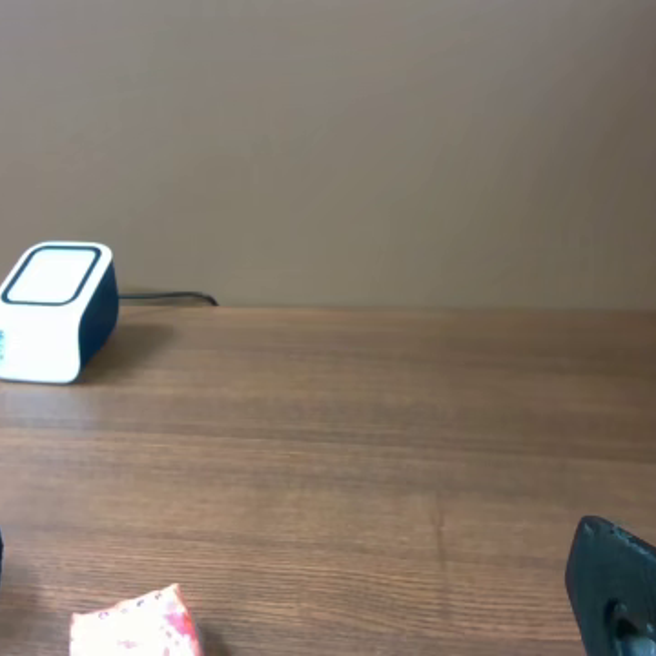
Question: Suppose the red-and-white packet at <146, 627> gets nudged to the left in the picture; would it end up more centred?
(A) no (B) yes
Answer: (A) no

Question: Suppose the red-and-white packet at <146, 627> gets bumped leftward in the photo. Does that move it toward the centre?
(A) no (B) yes
Answer: (A) no

